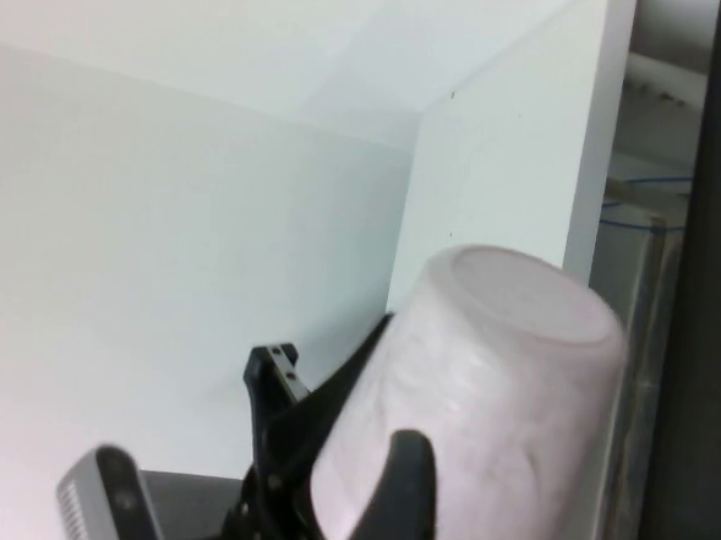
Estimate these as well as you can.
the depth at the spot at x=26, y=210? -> 49.4 in, roughly.
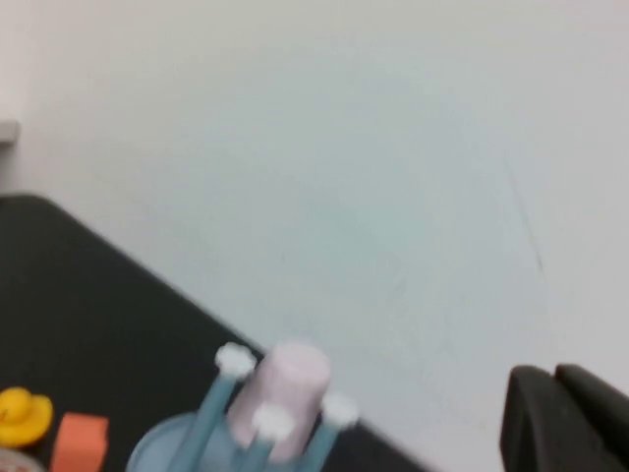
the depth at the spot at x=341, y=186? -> 22.6 in, roughly.
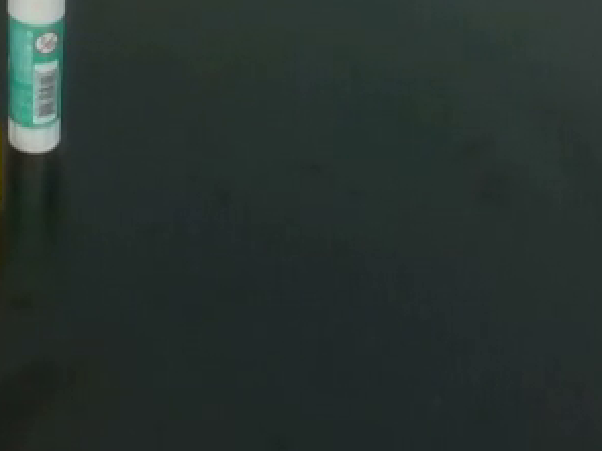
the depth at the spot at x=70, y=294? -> 15.0 in, roughly.
